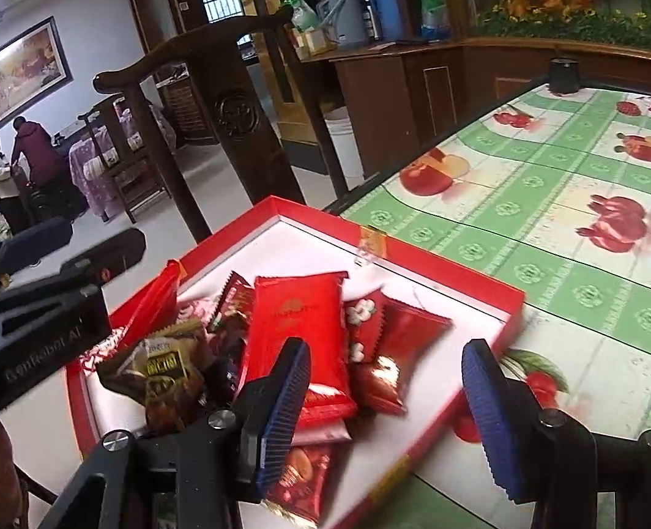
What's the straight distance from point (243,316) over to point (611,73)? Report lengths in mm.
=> Approx. 1324 mm.
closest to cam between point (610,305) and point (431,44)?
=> Point (610,305).
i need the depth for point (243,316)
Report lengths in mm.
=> Approx. 234 mm.
